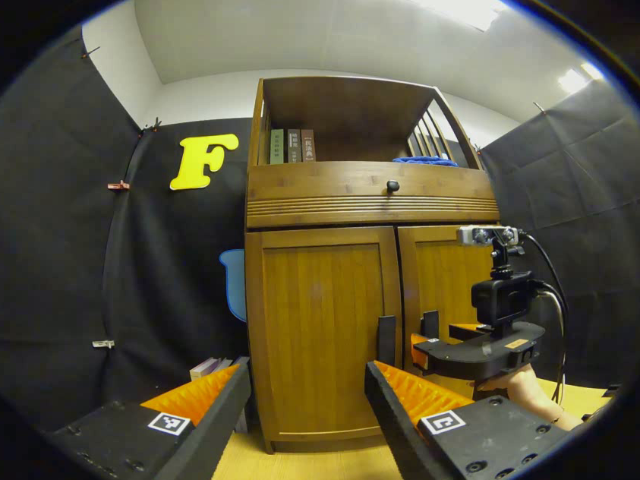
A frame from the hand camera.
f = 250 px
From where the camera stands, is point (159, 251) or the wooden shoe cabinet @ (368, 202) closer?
The wooden shoe cabinet @ (368, 202)
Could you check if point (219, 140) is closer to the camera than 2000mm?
Yes
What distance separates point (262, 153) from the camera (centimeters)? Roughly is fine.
62cm
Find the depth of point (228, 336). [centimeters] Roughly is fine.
80cm
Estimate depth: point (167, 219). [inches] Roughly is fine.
33in
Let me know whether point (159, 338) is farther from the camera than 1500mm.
No
